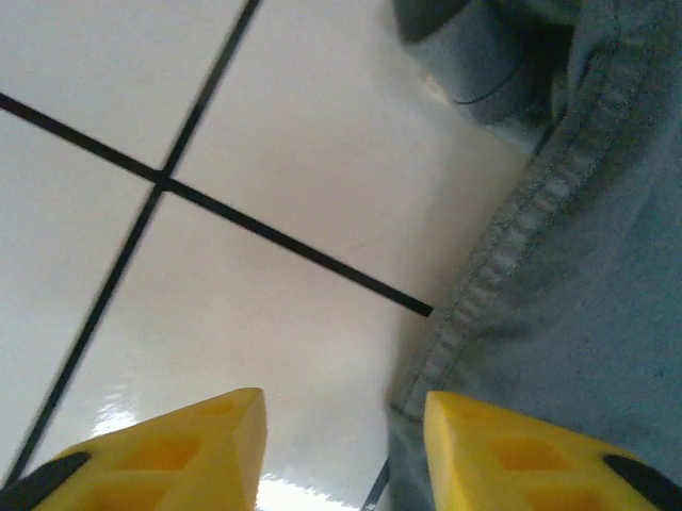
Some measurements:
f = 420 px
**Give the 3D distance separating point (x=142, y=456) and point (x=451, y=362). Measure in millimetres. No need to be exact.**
91

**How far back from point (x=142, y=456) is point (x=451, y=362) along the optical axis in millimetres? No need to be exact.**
61

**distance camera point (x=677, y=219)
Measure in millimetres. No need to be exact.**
130

